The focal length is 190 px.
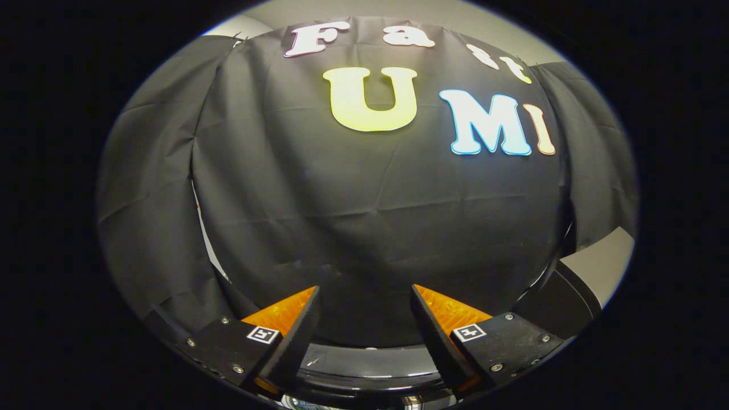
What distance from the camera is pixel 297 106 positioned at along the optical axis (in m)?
0.461

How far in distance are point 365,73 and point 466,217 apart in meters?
0.681

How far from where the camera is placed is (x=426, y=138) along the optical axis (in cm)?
53.6

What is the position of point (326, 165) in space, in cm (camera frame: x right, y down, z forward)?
(-12.5, -15.7, 51.5)

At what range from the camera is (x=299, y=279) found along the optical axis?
54.7 centimetres

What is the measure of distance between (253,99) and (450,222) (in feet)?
2.663

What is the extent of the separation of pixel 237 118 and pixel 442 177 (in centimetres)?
69.8

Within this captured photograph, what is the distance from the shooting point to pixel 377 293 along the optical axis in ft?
1.981

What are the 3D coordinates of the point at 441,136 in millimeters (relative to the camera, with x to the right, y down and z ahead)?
(238, -286, 535)

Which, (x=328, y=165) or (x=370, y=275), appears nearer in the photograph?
(x=328, y=165)

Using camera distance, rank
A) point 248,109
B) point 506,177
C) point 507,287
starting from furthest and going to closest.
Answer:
point 507,287 > point 506,177 > point 248,109

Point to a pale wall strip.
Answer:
(604,267)

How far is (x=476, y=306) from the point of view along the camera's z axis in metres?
0.646

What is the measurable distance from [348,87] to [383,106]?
141 millimetres

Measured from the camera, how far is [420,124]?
0.529m

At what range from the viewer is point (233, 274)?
0.482 meters

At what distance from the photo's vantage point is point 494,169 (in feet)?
1.776

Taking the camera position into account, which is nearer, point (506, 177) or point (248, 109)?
point (248, 109)
